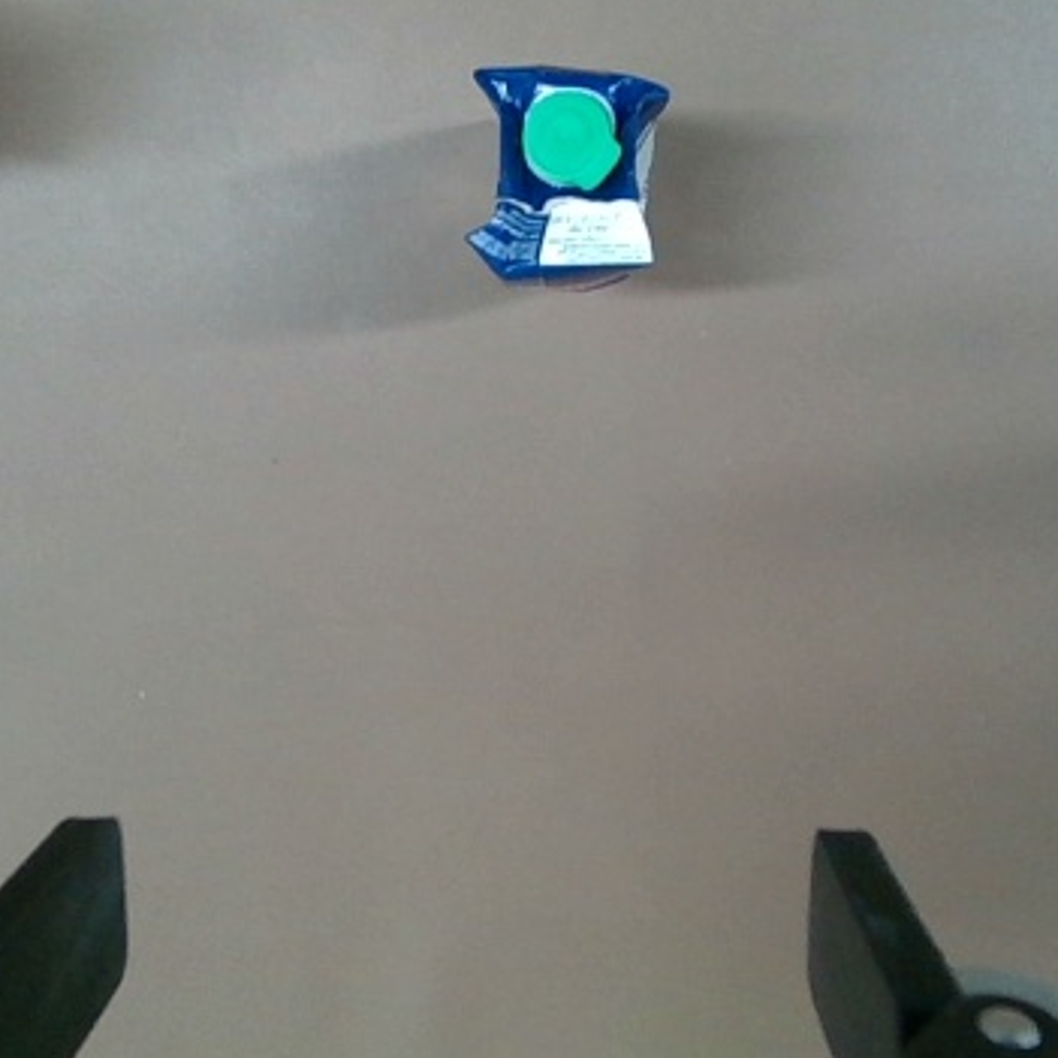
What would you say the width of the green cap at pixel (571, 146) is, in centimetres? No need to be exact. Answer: Just about 3 centimetres.
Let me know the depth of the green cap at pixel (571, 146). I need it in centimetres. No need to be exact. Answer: I'd estimate 39 centimetres.
